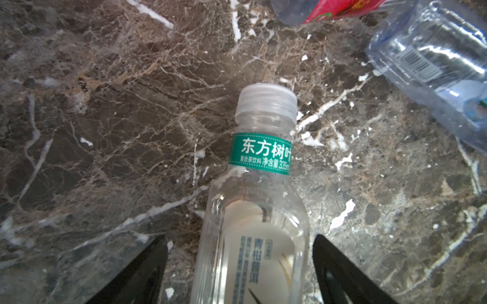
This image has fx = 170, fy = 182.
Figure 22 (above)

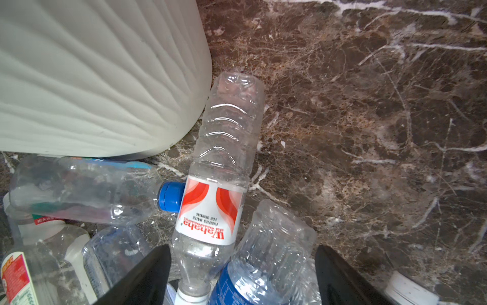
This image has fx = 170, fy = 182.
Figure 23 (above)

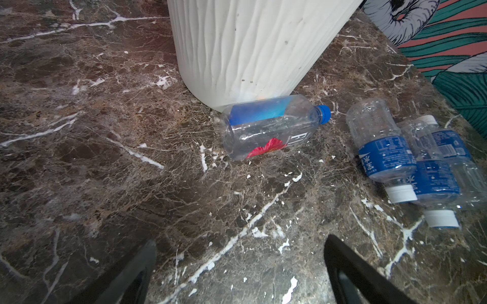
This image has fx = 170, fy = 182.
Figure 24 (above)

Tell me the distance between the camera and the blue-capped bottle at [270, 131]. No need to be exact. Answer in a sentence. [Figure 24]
That's 22 centimeters.
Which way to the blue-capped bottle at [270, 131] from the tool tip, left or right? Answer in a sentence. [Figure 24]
That's right.
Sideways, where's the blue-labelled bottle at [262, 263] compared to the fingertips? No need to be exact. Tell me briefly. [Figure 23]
Probably 2 centimeters right.
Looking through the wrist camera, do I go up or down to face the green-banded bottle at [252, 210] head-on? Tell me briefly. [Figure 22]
Up, in the image.
